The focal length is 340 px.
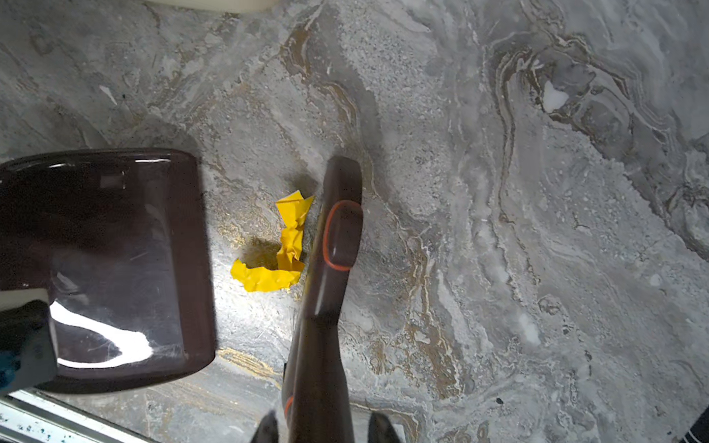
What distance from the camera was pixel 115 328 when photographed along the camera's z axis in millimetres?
246

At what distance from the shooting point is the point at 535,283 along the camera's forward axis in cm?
30.4

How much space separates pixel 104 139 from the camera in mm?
240

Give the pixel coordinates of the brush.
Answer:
(334, 260)

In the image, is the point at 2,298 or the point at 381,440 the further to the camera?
the point at 2,298

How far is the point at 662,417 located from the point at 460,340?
0.218 meters

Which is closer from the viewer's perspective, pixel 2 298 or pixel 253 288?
pixel 2 298

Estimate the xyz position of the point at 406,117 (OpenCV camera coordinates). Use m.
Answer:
(0.037, -0.072, 0.267)

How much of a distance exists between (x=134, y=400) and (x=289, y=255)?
18.6cm

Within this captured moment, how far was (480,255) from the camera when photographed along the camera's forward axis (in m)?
0.293

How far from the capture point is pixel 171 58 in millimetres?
238

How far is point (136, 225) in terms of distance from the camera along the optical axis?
235 millimetres

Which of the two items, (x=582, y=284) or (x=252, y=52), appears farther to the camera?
(x=582, y=284)

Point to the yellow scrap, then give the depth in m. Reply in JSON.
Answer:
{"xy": [270, 279], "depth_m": 0.256}

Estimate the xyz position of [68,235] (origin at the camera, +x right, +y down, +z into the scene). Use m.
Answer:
(-0.200, 0.009, 0.221)

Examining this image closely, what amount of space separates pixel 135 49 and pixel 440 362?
0.333 meters

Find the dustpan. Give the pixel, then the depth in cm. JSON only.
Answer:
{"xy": [117, 260], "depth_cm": 23.6}

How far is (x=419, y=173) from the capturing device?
0.902 feet

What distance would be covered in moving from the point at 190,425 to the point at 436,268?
0.827 feet

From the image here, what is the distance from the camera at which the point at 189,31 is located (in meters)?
0.237
